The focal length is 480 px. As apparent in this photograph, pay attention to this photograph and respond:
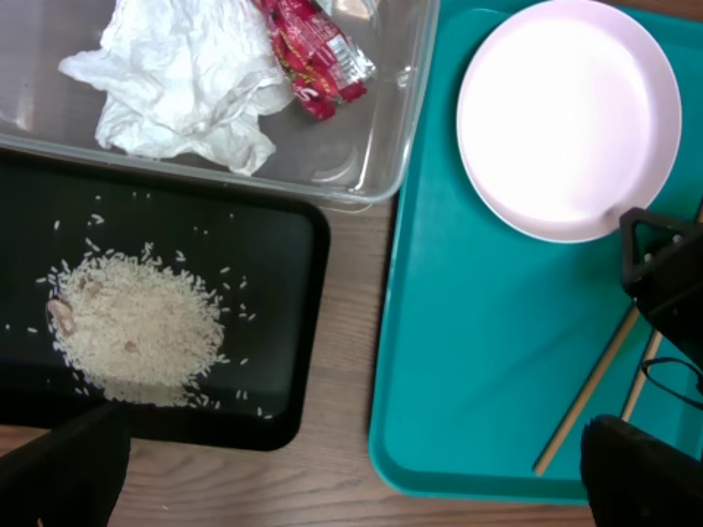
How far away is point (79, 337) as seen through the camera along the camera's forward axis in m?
0.366

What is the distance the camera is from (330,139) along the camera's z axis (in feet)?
1.210

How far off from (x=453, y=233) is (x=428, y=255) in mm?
27

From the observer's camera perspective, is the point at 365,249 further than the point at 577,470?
No

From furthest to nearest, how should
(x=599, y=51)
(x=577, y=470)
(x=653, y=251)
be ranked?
(x=577, y=470), (x=599, y=51), (x=653, y=251)

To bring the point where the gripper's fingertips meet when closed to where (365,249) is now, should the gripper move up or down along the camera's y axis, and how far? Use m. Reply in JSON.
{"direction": "up", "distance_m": 0.045}

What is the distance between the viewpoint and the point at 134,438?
0.369 metres

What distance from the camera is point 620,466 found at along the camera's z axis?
0.268 ft

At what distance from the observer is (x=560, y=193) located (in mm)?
390

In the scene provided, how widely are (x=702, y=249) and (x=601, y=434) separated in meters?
0.272

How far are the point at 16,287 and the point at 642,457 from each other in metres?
0.412

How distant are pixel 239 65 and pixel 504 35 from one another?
0.201 meters

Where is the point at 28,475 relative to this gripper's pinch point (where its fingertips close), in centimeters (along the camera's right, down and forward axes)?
(-4.7, -0.4, -2.7)

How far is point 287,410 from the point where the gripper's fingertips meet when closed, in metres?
0.309

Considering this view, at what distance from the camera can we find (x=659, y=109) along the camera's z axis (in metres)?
0.385

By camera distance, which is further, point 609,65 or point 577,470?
point 577,470

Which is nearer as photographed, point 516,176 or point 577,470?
point 516,176

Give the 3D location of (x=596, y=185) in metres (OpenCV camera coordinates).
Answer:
(0.205, -0.066, 0.393)

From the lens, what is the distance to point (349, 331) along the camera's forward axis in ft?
1.280

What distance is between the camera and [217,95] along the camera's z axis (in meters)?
0.335

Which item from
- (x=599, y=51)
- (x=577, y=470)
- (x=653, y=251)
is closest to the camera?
(x=653, y=251)

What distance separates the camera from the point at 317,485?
0.400m

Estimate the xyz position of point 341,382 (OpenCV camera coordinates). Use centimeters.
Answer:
(-0.8, 9.9, 39.3)

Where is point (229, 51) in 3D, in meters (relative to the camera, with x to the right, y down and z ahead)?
(-0.085, -0.147, 0.330)

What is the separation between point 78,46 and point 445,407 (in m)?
0.399

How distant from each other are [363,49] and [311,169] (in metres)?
0.100

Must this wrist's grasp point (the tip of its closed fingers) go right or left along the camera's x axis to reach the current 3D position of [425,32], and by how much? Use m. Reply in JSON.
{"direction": "right", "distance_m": 0.042}
